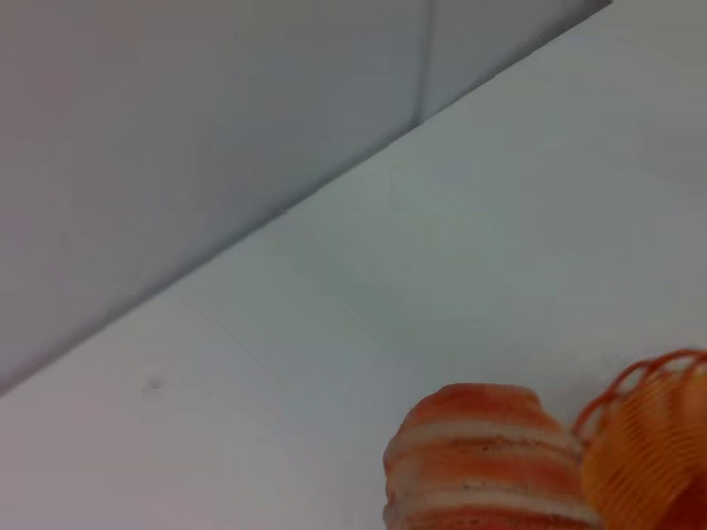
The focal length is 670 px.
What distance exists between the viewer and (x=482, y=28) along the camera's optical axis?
545mm

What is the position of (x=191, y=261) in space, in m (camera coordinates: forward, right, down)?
(0.450, -0.103, -0.005)

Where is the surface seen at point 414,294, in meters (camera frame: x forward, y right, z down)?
(0.438, 0.045, 0.017)

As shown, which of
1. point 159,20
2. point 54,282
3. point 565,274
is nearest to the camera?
point 159,20

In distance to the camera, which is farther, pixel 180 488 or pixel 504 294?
pixel 504 294

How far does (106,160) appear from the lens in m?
0.359

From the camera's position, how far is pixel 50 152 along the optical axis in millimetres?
334

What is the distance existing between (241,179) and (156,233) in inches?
2.58

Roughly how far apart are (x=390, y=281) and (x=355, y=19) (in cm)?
17.0

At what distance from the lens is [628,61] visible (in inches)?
24.02

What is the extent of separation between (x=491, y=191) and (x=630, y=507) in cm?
24.2

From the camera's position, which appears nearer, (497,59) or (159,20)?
(159,20)

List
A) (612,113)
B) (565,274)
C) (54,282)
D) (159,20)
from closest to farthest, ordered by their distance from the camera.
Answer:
(159,20)
(54,282)
(565,274)
(612,113)

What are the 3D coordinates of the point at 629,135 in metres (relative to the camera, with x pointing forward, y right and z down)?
(0.540, 0.225, -0.106)

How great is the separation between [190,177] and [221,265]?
0.241ft

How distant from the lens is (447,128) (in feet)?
1.810

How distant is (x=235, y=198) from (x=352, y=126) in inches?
4.26

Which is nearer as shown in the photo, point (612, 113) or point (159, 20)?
point (159, 20)

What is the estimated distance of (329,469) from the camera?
360mm

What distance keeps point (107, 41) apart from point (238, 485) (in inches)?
9.10

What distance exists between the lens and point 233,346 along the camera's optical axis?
0.414 meters

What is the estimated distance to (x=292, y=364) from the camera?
40.4cm

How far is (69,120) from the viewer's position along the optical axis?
33.1 cm
